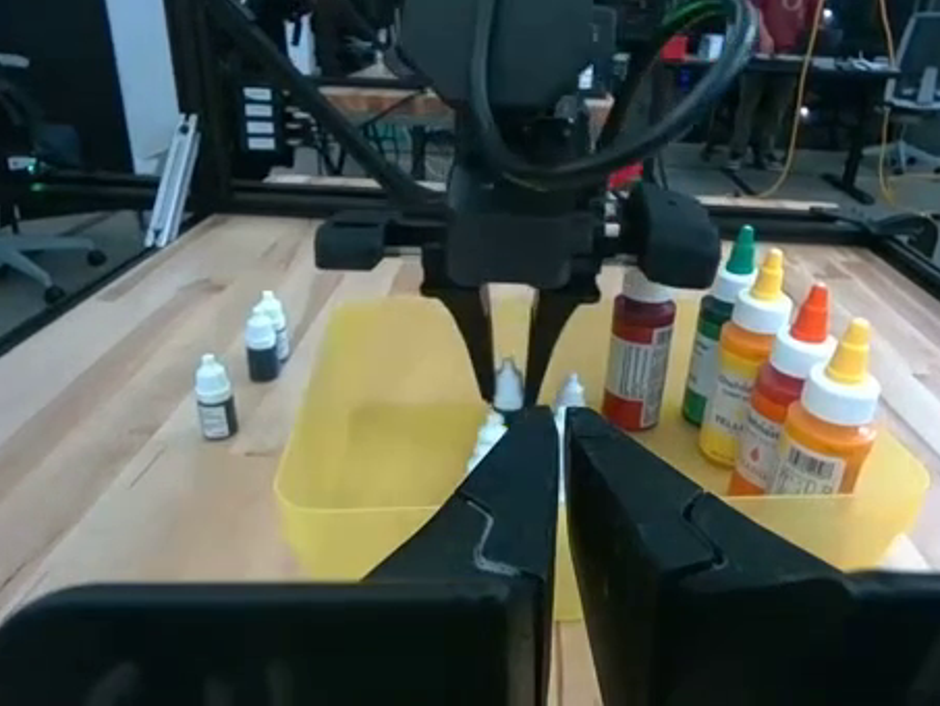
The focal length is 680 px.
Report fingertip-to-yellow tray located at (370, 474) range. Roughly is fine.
27 centimetres
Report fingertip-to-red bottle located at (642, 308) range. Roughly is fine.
27 centimetres
